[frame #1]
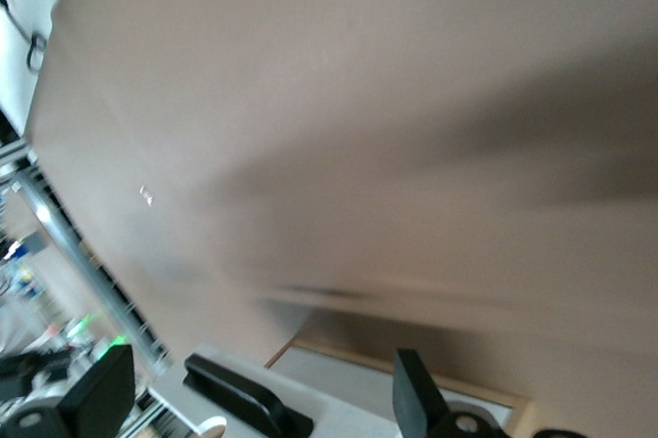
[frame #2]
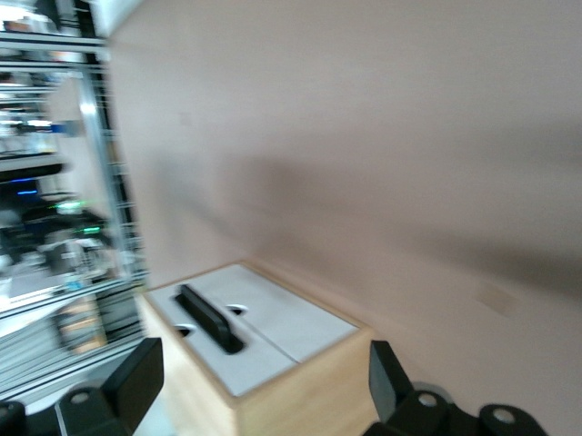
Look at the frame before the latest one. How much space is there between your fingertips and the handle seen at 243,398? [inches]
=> 9.9 inches
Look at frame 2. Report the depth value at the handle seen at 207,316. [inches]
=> 18.6 inches
